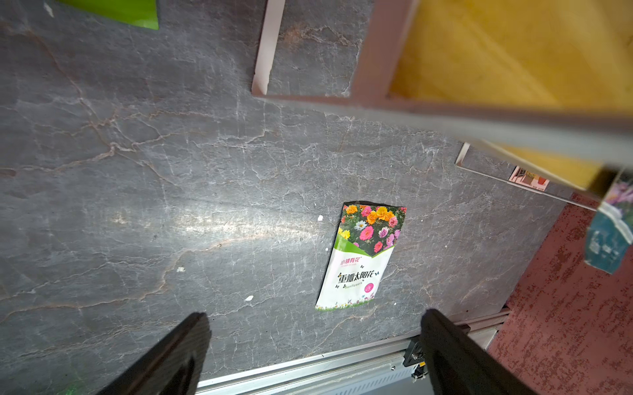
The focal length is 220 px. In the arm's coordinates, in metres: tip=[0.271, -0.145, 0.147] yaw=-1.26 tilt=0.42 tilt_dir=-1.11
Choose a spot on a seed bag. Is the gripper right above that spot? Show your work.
Seed bag: at (370, 225)
Spot straight below the gripper: (255, 197)
Offset right in the image ≈ 0.134 m
Offset up in the image ≈ -0.058 m
Image right, in the arm's axes = (cos(yaw), sin(yaw)) = (cos(-1.26), sin(-1.26)) = (0.306, -0.952)
Image up, in the arm's axes = (-sin(yaw), cos(yaw)) = (0.952, 0.306)
Move = offset right × image right + offset up × image up = 0.134 × (0.306, -0.952) + (-0.058) × (0.952, 0.306) = (-0.014, -0.145) m
New position = tip + move = (0.271, -0.145) + (-0.014, -0.145) = (0.257, -0.290) m
Length of the move = √((-0.014)² + (-0.145)²) = 0.146 m
Lined up (within 0.02 m)? 0.146 ≥ 0.02, so no
